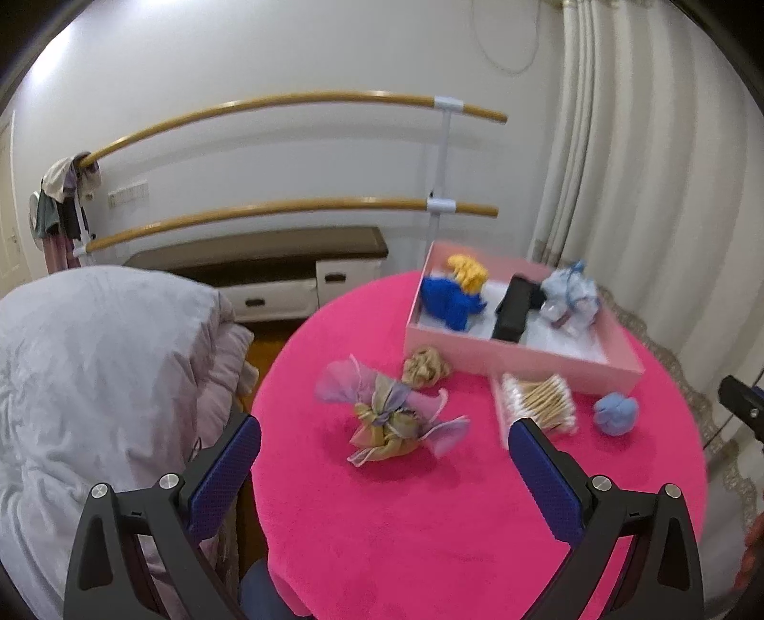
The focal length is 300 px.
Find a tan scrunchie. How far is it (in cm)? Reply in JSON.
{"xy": [425, 366], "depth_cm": 27.9}
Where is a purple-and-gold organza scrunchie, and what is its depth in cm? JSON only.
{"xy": [391, 415], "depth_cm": 21.9}
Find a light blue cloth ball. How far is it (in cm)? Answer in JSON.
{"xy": [615, 413], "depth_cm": 22.1}
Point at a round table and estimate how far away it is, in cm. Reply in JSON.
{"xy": [430, 525], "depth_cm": 18.4}
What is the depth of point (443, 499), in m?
0.201
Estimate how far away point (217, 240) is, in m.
1.289
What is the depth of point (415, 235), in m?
1.538
